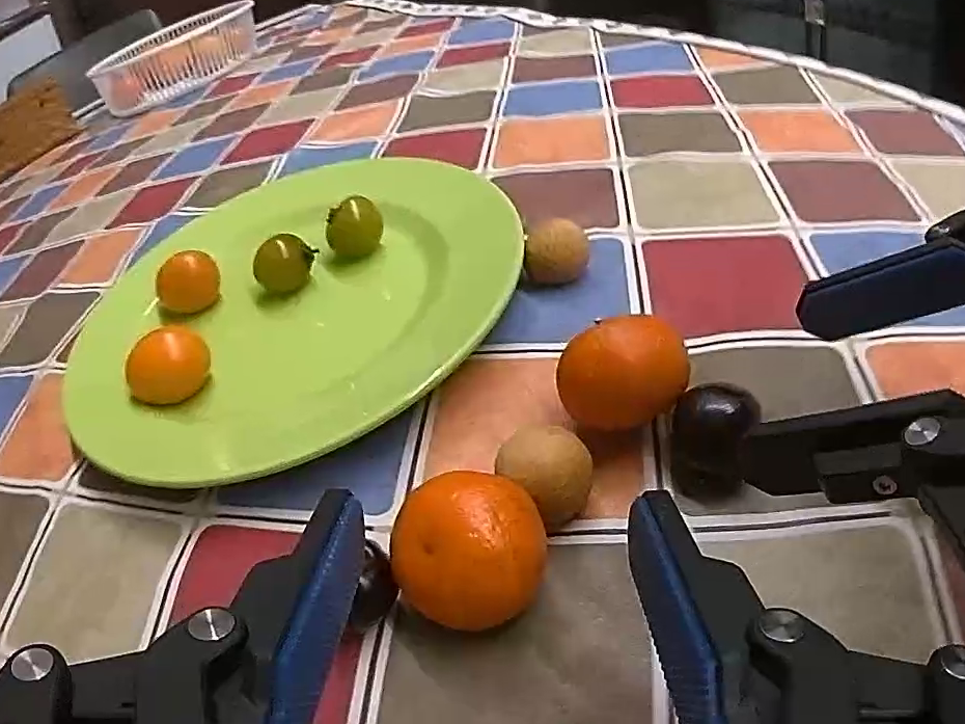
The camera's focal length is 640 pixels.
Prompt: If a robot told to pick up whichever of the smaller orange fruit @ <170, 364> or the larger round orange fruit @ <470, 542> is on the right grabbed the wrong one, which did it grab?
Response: The smaller orange fruit.

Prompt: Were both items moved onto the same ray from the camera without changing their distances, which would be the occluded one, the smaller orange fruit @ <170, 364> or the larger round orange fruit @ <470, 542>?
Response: The smaller orange fruit.

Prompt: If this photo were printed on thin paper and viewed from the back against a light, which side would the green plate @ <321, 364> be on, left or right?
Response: Right.

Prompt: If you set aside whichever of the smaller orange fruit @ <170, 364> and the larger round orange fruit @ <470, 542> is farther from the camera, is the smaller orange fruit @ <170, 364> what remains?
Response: No.

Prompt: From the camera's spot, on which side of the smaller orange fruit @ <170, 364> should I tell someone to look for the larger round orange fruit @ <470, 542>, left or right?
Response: Right.

